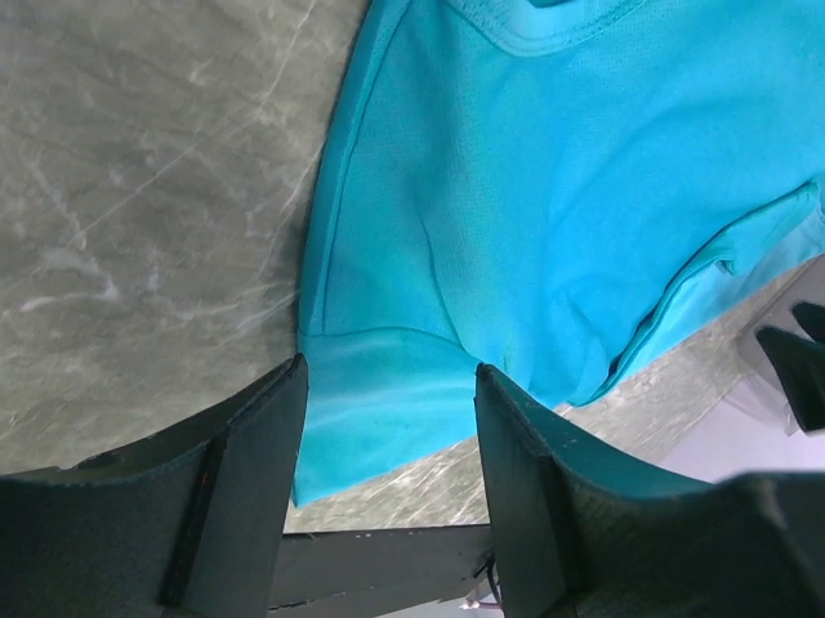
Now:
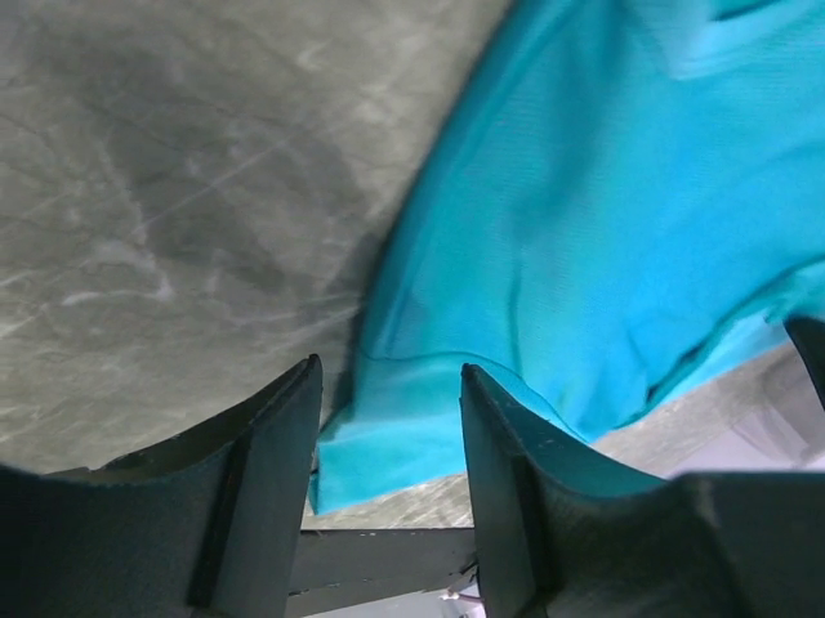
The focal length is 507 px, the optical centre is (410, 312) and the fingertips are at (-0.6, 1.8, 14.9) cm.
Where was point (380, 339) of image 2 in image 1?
[313, 317]
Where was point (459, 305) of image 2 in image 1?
[385, 281]
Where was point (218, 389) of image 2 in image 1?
[178, 384]
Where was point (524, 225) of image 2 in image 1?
[421, 199]
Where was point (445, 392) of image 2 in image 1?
[390, 366]
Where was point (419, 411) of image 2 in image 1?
[368, 387]
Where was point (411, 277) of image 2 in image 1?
[329, 255]
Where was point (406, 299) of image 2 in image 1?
[329, 276]
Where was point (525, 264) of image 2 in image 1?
[433, 235]
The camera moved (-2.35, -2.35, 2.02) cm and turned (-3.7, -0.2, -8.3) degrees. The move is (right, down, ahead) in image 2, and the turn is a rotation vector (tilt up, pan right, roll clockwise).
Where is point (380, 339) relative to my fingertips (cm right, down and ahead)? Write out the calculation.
Same point in image 1: (313, 317)
Lens distortion: small
Without the rotation = (313, 317) rotated by (3.7, 0.2, 8.3) degrees = (317, 270)
Shift in y = 270 - 339 = -69 px
Pixels from centre = 270 - 312 = -42 px
Depth = (focal length * move down - pixels from centre * move ahead) / shift = (507 * (-2.35) - (-42) * 2.02) / (-69) = (-1191.45 - (-84.84)) / (-69) = -1106.61 / (-69) = 16.0 cm
Right of the camera = (x - centre x) * depth / focal length = (380 - 410) * 16.0 / 507 = -0.9 cm
Down from the camera = (y - centre y) * depth / focal length = (339 - 312) * 16.0 / 507 = 0.9 cm
Offset = (right, down, depth) - fingertips = (-0.9, 0.9, 16.0) - (-0.6, 1.8, 14.9) = (-0.3, -0.9, 1.1) cm
Between the fingers? maybe
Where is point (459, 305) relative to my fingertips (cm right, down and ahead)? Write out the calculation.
Same point in image 1: (385, 281)
Lens distortion: small
Without the rotation = (385, 281) rotated by (3.7, 0.2, 8.3) degrees = (394, 245)
Shift in x = 394 - 459 = -65 px
Pixels from centre = 394 - 410 = -16 px
Depth = (focal length * move right - pixels from centre * move ahead) / shift = (507 * (-2.35) - (-16) * 2.02) / (-65) = (-1191.45 - (-32.32)) / (-65) = -1159.13 / (-65) = 17.8 cm
Right of the camera = (x - centre x) * depth / focal length = (459 - 410) * 17.8 / 507 = 1.7 cm
Down from the camera = (y - centre y) * depth / focal length = (305 - 312) * 17.8 / 507 = -0.2 cm
Offset = (right, down, depth) - fingertips = (1.7, -0.2, 17.8) - (-0.6, 1.8, 14.9) = (2.3, -2.0, 2.9) cm
Between the fingers? no
